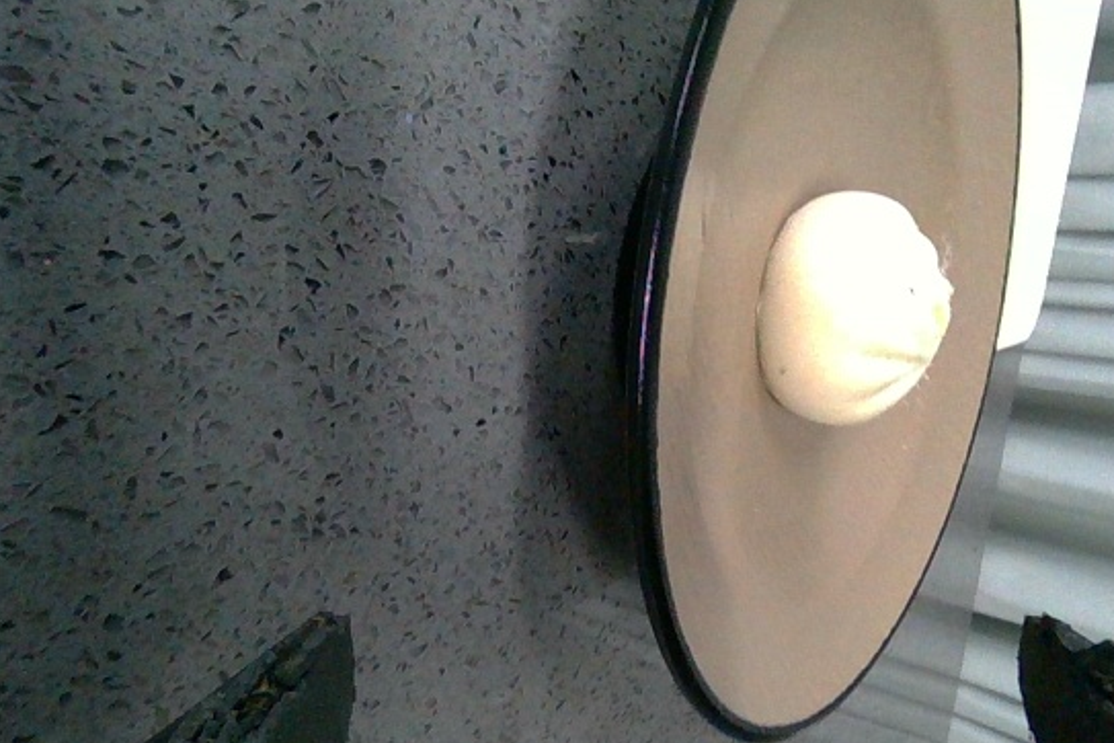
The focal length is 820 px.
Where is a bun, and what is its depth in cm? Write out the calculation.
Pixel: (852, 306)
Edges: (831, 424), (877, 194)
Span in pixels = sqrt((877 - 831)^2 + (424 - 194)^2) = 235 px
True span: about 5.7 cm
Depth = focal length * true span / span in pixels = 820 * 5.7 / 235 = 19.9 cm
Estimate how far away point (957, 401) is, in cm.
28.6
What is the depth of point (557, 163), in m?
0.168
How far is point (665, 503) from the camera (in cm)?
13.8
